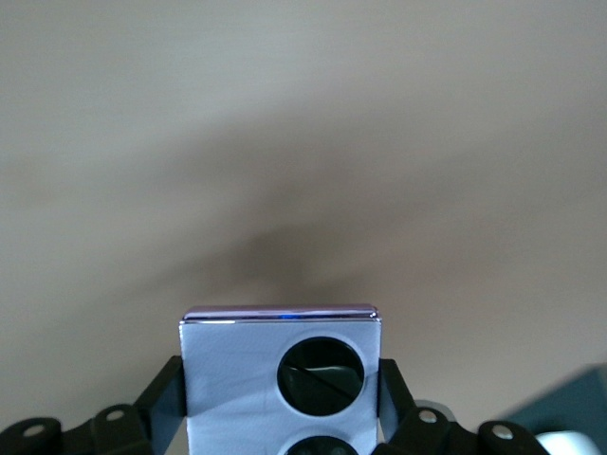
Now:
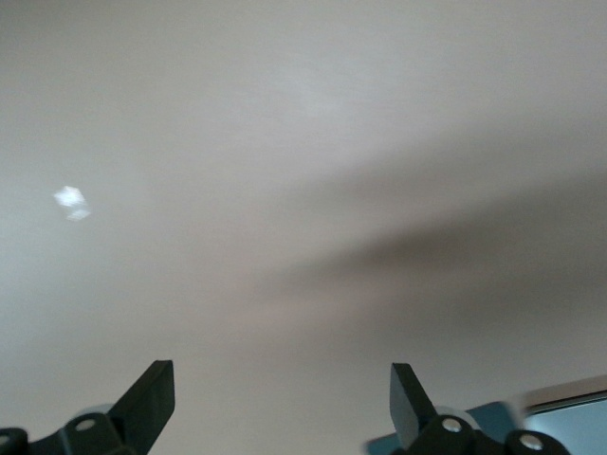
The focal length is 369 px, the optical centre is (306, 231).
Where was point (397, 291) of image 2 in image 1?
[511, 259]
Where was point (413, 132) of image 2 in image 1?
[550, 59]
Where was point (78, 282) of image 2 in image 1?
[47, 316]
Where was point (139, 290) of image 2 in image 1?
[161, 311]
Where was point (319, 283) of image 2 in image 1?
[423, 263]
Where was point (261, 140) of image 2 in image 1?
[360, 71]
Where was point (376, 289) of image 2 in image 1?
[488, 260]
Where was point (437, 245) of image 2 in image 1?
[558, 199]
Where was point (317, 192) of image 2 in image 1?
[430, 143]
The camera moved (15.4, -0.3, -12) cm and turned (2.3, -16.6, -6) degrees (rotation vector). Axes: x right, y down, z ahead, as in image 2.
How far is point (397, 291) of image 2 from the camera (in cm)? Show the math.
Match in image 1: (511, 259)
Lens distortion: small
Without the rotation = (511, 259) rotated by (-2.3, 16.6, 6) degrees = (679, 316)
Shift in x = 679 − 397 = 282 px
Pixels from centre = 679 − 306 = 373 px
Depth = (focal length × move right − pixels from centre × move ahead) / shift = (369 × 15.4 − 373 × (-12)) / 282 = (5682.6 − (-4476)) / 282 = 10158.6 / 282 = 36.0 cm
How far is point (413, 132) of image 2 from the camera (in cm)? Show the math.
Match in image 1: (550, 59)
Lens distortion: small
Without the rotation = (550, 59) rotated by (-2.3, 16.6, 6) degrees = (763, 68)
Shift in x = 763 − 413 = 350 px
Pixels from centre = 763 − 306 = 457 px
Depth = (focal length × move right − pixels from centre × move ahead) / shift = (369 × 15.4 − 457 × (-12)) / 350 = (5682.6 − (-5484)) / 350 = 11166.6 / 350 = 31.9 cm
